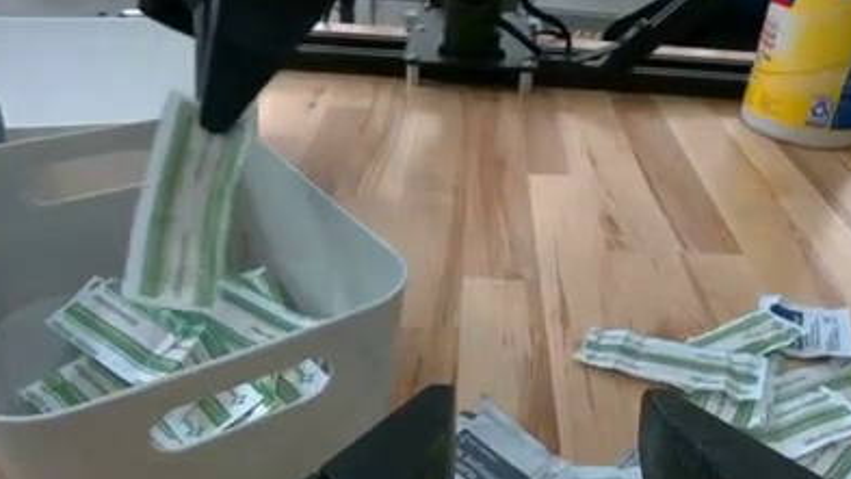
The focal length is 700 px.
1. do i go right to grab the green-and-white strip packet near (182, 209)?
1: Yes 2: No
2: No
